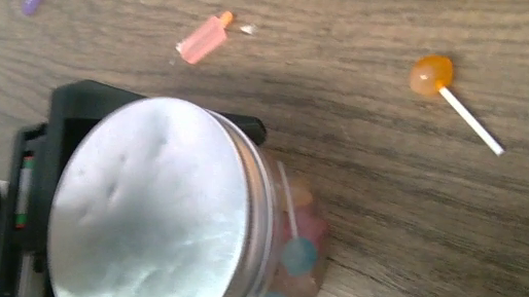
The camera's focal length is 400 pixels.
Question: Does the orange lollipop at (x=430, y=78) miss out on being the less distant of it and the pink popsicle-shaped candy at (x=209, y=37) from the lens?
Answer: No.

Question: If you cut the photo vertically between the orange lollipop and the pink popsicle-shaped candy at (x=209, y=37), would the pink popsicle-shaped candy at (x=209, y=37) be on the right-hand piece?
Answer: No.

Question: A helper must lay a rope straight from the camera to one object. Which requires the shortest rope, the orange lollipop or the pink popsicle-shaped candy at (x=209, y=37)?
Answer: The orange lollipop.

Question: Does nudging the orange lollipop toward the right edge of the picture mean closing in on the lid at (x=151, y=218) sideways?
Answer: No.

Question: If only the left half of the picture were kept, would the lid be cropped out?
Answer: No.

